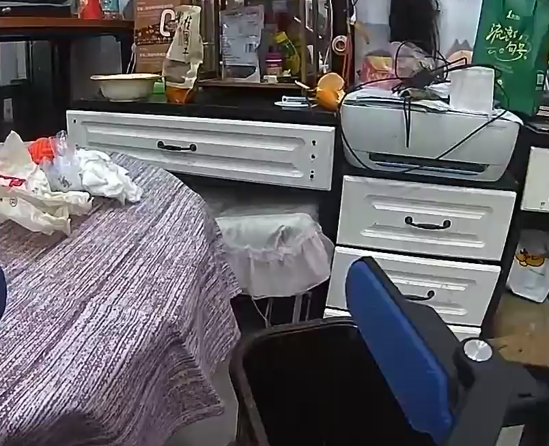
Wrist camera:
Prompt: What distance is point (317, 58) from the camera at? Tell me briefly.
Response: Approximately 119.8 centimeters.

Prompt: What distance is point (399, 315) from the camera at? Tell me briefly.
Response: Approximately 9.6 centimeters.

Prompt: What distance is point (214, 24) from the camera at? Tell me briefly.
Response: Approximately 117.5 centimeters.

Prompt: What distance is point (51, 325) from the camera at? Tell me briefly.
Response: Approximately 25.4 centimeters.

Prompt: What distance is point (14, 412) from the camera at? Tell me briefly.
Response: Approximately 17.7 centimeters.

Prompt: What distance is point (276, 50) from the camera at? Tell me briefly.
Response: Approximately 118.1 centimeters.

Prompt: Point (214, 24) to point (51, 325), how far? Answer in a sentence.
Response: It comes to 114.6 centimeters.

